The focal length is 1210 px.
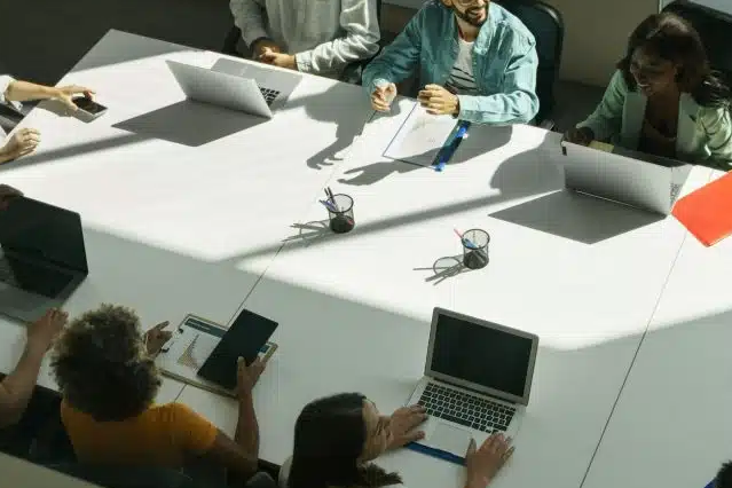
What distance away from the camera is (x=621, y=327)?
3242mm

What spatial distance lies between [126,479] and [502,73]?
10.6ft

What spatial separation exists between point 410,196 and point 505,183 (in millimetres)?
297

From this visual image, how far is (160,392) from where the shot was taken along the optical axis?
3.25m

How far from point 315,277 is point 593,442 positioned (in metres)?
0.95

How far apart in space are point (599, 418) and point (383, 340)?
2.05 feet

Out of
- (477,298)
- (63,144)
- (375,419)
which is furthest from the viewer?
(63,144)

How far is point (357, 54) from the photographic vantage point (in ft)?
14.5

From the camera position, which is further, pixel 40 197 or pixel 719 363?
pixel 40 197

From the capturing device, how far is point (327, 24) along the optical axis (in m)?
4.45

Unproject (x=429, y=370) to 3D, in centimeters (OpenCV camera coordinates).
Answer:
(17, 33, 317)

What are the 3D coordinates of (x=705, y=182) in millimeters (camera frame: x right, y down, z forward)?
(1032, -186, 3630)

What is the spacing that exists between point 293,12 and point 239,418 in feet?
6.32

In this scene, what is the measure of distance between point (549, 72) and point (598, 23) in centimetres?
108

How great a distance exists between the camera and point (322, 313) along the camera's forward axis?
3382 millimetres

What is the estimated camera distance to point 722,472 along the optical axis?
254 centimetres

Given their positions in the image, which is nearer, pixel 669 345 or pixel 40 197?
pixel 669 345

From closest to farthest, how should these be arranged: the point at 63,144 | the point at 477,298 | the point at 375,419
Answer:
the point at 375,419
the point at 477,298
the point at 63,144

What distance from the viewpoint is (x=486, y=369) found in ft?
10.1

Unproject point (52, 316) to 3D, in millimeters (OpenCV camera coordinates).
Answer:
(-873, 202, 3431)

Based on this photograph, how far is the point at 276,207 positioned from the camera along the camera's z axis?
12.2 feet

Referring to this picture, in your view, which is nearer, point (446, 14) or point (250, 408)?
point (250, 408)

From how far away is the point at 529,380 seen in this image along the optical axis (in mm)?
3031
